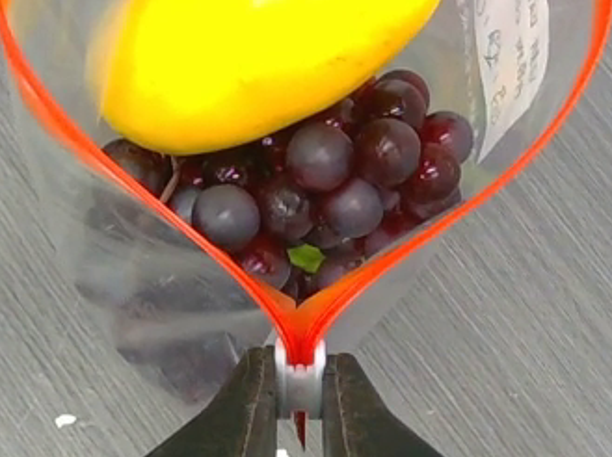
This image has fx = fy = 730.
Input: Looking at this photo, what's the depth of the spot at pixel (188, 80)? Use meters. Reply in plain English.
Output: Along the camera's viewing axis, the spot at pixel (188, 80) is 0.191 meters out.
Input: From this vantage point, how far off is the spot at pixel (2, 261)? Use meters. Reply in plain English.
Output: From the lens, the spot at pixel (2, 261) is about 0.364 meters away.
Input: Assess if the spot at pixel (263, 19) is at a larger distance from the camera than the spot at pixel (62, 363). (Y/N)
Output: N
